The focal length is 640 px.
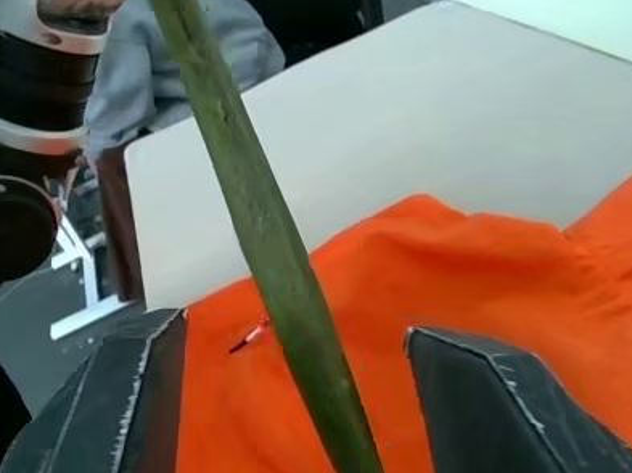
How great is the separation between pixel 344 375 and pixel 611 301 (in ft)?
0.747

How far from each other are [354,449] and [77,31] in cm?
23.5

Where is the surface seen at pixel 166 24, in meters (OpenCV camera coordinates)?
(-0.023, -0.033, 0.099)

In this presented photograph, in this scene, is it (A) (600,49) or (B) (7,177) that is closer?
(B) (7,177)

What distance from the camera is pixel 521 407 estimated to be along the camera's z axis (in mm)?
68

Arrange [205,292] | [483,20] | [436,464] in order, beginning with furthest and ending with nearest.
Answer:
[483,20]
[205,292]
[436,464]

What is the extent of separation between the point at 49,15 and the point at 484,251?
0.753 feet

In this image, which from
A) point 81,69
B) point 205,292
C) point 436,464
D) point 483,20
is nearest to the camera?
point 436,464

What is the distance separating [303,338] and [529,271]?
0.247m

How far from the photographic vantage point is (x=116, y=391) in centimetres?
6.4

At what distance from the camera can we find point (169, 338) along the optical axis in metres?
0.082

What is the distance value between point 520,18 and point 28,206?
474mm

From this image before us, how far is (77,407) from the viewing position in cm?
6.2

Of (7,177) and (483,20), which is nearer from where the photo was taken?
(7,177)

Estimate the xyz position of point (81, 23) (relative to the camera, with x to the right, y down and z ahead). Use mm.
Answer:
(-100, -90, 267)

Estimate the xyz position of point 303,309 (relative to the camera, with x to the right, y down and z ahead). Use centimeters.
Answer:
(-0.2, 1.1, 9.2)

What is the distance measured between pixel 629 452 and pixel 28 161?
277 millimetres

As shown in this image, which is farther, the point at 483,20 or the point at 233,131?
the point at 483,20

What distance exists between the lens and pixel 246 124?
0.097 m

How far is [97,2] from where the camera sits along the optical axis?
0.871ft

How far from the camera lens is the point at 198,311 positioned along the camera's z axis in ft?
1.182

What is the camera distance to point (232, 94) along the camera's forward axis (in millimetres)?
100

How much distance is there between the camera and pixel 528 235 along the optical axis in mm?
328
